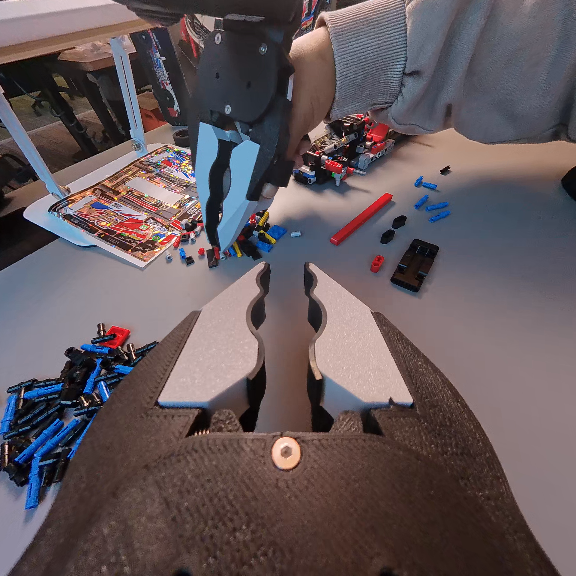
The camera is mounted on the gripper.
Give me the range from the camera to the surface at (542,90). The range from the camera to the surface at (542,90) is 8.1 inches.
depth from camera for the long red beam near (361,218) The long red beam near (361,218) has a depth from the camera of 9.9 inches.
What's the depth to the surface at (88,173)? The surface at (88,173) appears at a camera distance of 14.3 inches.
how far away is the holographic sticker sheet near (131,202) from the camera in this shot The camera sees the holographic sticker sheet near (131,202) at a depth of 11.8 inches.
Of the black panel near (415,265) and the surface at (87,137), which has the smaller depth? Comparing how far the black panel near (415,265) and the surface at (87,137) are from the camera, the nearer is the black panel near (415,265).
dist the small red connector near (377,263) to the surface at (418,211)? The distance from the small red connector near (377,263) to the surface at (418,211) is 4.0 inches.
